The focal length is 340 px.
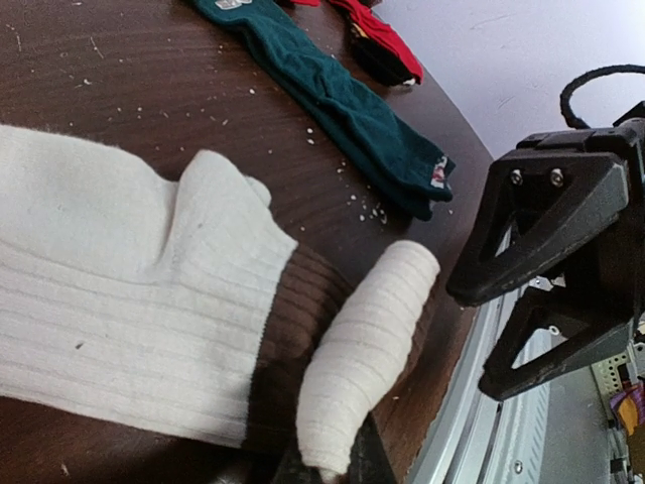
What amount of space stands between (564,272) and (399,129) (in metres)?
0.164

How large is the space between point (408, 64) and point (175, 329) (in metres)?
0.412

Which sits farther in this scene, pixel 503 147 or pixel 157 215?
pixel 503 147

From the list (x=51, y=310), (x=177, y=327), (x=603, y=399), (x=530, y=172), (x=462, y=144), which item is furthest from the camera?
(x=603, y=399)

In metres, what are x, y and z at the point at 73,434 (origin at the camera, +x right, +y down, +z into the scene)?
(-0.066, 0.047, 0.061)

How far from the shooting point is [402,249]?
0.118m

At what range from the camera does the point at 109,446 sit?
66mm

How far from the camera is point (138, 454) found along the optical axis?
0.070 m

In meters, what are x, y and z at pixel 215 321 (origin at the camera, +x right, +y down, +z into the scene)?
(-0.035, 0.021, 0.097)

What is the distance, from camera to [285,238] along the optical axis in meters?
0.127

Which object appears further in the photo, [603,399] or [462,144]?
[603,399]

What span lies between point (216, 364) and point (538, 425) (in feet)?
0.891

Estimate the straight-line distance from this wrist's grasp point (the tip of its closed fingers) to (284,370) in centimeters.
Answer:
2.4

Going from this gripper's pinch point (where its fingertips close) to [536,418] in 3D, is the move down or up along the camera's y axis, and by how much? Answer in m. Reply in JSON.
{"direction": "down", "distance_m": 0.088}

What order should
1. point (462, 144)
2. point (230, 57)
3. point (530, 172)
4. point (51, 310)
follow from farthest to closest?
point (462, 144) → point (230, 57) → point (530, 172) → point (51, 310)

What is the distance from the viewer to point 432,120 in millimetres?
392

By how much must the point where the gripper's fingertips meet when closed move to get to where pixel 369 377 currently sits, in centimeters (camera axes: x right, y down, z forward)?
(0.9, -1.9, -0.9)

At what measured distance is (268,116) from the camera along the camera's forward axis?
172 mm

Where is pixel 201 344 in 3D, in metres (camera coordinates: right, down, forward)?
(-0.038, 0.027, 0.091)

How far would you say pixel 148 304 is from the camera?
0.086m

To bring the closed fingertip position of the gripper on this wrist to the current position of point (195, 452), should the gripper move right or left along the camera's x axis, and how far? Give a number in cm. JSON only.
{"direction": "left", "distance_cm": 4.0}

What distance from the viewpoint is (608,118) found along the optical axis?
1.574ft

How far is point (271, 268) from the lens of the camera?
0.118 meters

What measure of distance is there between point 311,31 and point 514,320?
0.297 m

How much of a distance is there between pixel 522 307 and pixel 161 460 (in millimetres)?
173

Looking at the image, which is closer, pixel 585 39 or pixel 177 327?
pixel 177 327

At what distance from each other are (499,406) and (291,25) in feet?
1.082
